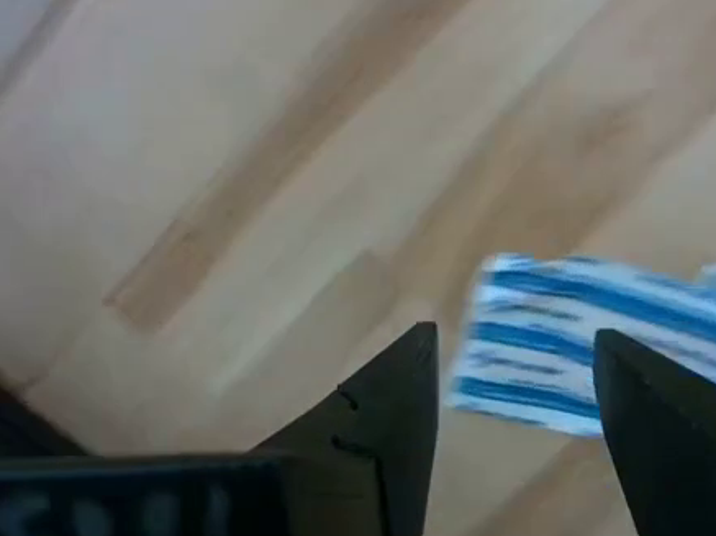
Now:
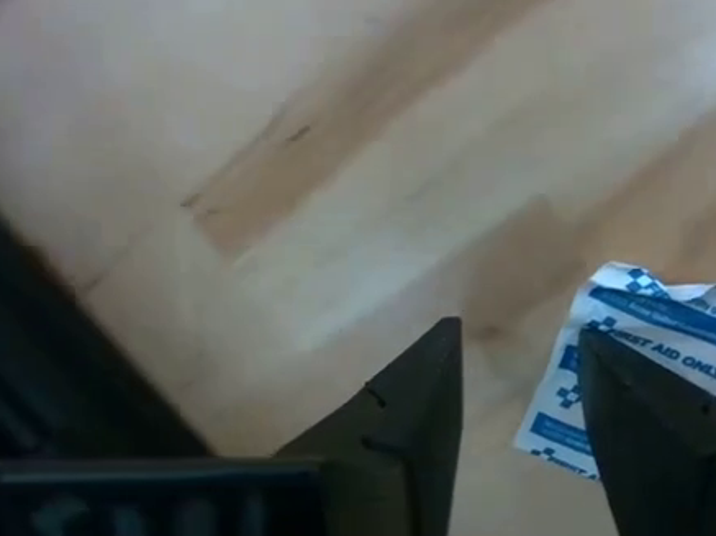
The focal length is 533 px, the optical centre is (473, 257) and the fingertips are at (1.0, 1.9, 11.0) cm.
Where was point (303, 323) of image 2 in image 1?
[211, 372]
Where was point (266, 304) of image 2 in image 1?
[181, 363]
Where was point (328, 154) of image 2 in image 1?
[211, 246]
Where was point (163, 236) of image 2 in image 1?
[92, 330]
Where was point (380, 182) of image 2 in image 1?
[250, 259]
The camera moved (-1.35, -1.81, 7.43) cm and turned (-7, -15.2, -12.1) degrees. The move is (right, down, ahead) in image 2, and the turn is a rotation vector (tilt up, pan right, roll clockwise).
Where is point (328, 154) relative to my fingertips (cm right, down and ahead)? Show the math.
In image 1: (211, 246)
Lens distortion: too large to triangulate
Depth by eye ≈ 9.6 cm
Right of the camera = (x − centre x) × depth / focal length = (328 − 473) × 9.6 / 533 = -2.6 cm
Down from the camera = (y − centre y) × depth / focal length = (154 − 257) × 9.6 / 533 = -1.9 cm
Offset = (right, down, depth) − fingertips = (-2.6, -1.9, 9.6) − (1.0, 1.9, 11.0) = (-3.6, -3.8, -1.4) cm
If I closed now, would that point be between the fingertips? no
